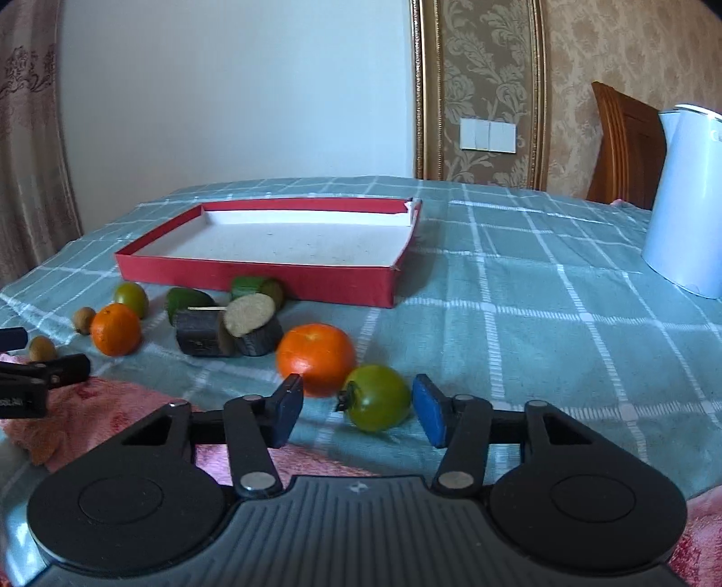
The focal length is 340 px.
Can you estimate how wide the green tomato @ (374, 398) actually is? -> 3.4 cm
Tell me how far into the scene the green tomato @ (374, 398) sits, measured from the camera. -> 15.3 cm
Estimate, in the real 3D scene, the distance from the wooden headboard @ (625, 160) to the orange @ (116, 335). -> 127.5 cm
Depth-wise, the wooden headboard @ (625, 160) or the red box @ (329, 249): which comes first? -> The red box
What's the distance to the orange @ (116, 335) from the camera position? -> 20.5 cm
